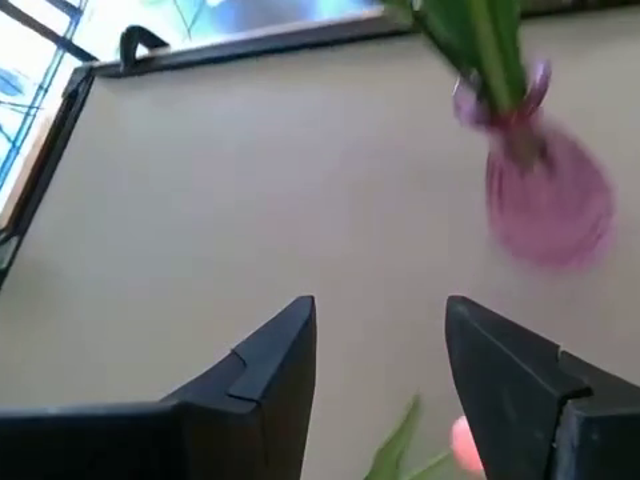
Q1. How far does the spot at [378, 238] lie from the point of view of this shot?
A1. 33.2 cm

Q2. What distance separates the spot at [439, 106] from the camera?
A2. 33.8 cm

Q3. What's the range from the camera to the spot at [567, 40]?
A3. 29.3 cm

